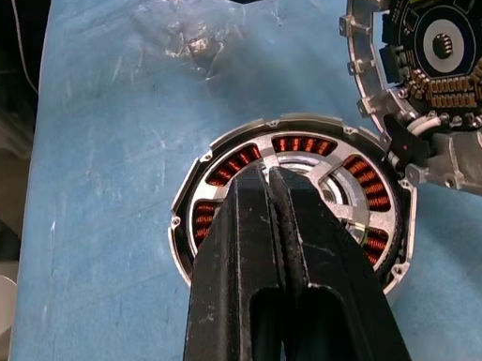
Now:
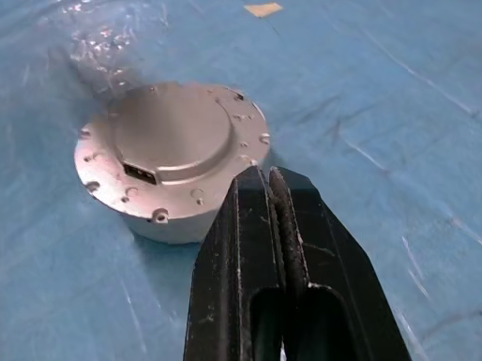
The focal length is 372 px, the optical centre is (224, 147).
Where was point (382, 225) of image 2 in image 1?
out of view
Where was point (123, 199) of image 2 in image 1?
hidden
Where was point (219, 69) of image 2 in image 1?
[343, 82]
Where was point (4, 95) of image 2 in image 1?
[92, 89]
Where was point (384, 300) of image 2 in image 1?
on the gripper
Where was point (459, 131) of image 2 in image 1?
out of view
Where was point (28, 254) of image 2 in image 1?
[93, 292]
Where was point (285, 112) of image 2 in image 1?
hidden
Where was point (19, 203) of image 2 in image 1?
[91, 222]
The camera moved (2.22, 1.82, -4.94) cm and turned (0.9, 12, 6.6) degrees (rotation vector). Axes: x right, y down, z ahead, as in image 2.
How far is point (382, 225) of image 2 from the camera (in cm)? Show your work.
Match in image 1: out of view, so can't triangulate
Depth ≈ 18.2 cm
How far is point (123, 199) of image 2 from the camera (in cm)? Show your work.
Match in image 1: hidden, so can't triangulate
Depth ≈ 16.4 cm
